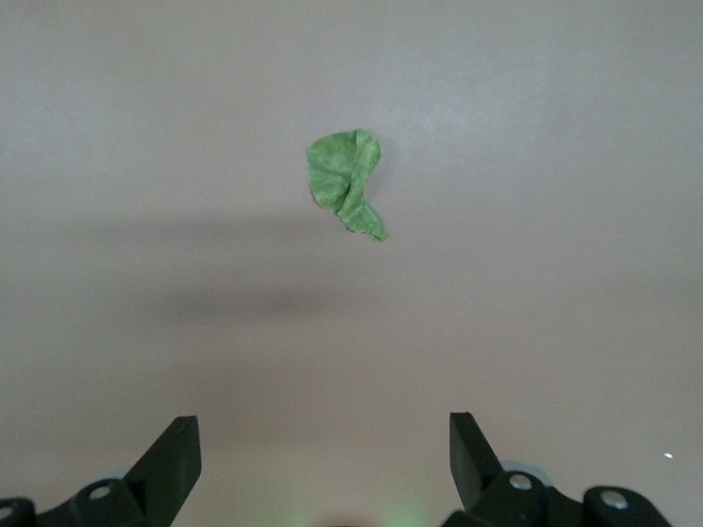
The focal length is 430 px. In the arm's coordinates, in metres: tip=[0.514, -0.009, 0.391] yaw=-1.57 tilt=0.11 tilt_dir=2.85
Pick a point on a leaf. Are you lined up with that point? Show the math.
Leaf: pixel (343, 159)
Where the gripper would land: (352, 243)
Error right in the picture ≈ -0.009 m
Error up in the picture ≈ 0.104 m
Picture right, in the arm's axes = (cos(yaw), sin(yaw)) = (cos(-1.57), sin(-1.57)) = (0.001, -1.000)
Picture up, in the arm's axes = (-sin(yaw), cos(yaw)) = (1.000, 0.001)
Move = error right × picture right + error up × picture up = -0.009 × (0.001, -1.000) + 0.104 × (1.000, 0.001) = (0.104, 0.009) m
Goal = tip + move = (0.514, -0.009) + (0.104, 0.009) = (0.618, 0.000) m
Length of the move = √(0.104² + 0.009²) = 0.104 m
Lined up (within 0.02 m)? 0.104 ≥ 0.02, so no
